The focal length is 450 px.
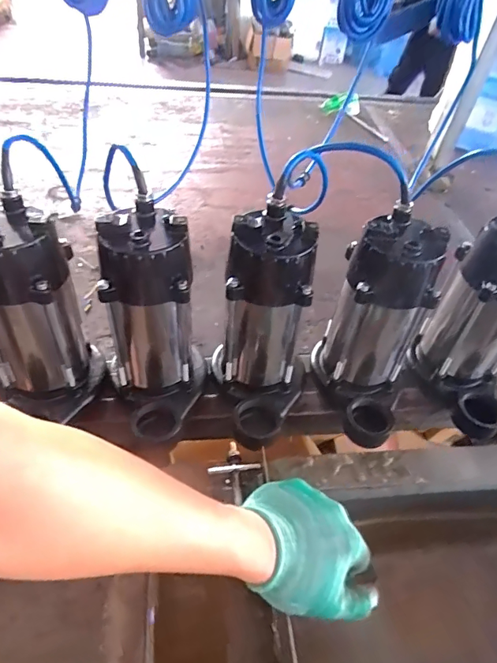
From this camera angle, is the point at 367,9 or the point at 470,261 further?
the point at 367,9

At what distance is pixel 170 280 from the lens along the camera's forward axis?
1.408ft

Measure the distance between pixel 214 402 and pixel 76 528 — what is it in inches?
12.85

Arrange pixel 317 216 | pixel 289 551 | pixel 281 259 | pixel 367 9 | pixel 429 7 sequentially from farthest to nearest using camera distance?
pixel 429 7 → pixel 317 216 → pixel 367 9 → pixel 281 259 → pixel 289 551

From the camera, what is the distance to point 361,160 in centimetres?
87.8

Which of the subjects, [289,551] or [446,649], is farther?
[446,649]

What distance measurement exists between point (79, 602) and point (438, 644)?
89.8 cm

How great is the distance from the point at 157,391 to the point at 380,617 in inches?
14.71

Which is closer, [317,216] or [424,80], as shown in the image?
[317,216]

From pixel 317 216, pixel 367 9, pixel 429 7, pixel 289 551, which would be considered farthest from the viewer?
pixel 429 7

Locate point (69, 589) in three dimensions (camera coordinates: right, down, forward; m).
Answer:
(-0.432, 0.625, 1.096)

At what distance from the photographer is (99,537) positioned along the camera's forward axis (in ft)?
0.845

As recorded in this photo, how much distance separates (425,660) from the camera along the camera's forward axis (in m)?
0.490

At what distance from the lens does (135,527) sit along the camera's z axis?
10.50 inches

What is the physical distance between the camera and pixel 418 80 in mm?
2369

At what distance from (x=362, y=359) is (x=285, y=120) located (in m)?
0.885

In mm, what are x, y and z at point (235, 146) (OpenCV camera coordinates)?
(-31, -436, 1067)

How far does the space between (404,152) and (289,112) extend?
0.322 metres

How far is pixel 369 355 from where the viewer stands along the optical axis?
0.566 m

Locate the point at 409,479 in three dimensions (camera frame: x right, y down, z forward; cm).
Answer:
(18.4, 16.8, 51.6)

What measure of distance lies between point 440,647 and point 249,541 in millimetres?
322

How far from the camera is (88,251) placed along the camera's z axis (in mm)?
759

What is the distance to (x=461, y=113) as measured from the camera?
2.965 feet
